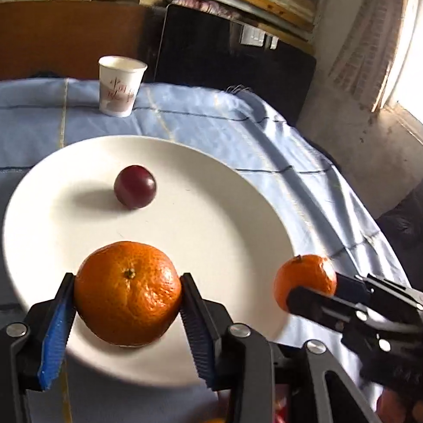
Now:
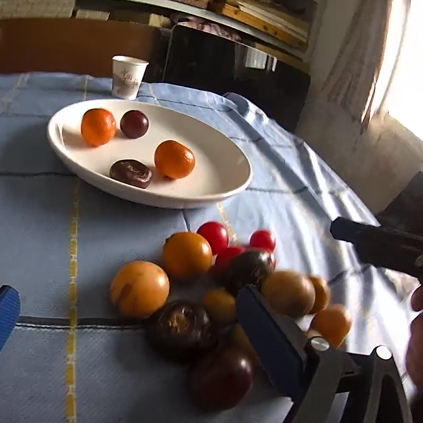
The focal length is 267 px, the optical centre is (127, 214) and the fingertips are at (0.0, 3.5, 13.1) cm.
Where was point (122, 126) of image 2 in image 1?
[118, 194]
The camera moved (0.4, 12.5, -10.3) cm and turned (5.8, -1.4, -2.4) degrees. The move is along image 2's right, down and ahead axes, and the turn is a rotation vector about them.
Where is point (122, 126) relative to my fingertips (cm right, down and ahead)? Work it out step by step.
Match in image 1: (118, 194)
Lens distortion: small
With the camera's turn undone = (118, 194) rotated by (-5.8, 1.4, 2.4) degrees = (125, 221)
Disparity in y = 221 − 126 = 95 px
Pixels from centre = 221 − 214 = 7 px
Depth = (focal length × move down − pixels from centre × move ahead) ÷ disparity = (267 × 12.5 − 7 × (-10.3)) ÷ 95 = (3337.5 − (-72.1)) ÷ 95 = 3409.6 ÷ 95 = 35.9 cm
Right of the camera ≈ -0.7 cm
Down from the camera ≈ -12.2 cm
Offset = (right, down, depth) − fingertips = (-0.7, -12.2, 35.9) − (0.0, 3.5, 13.1) = (-0.7, -15.7, 22.8) cm
Would the fingertips close on that exact spot? no
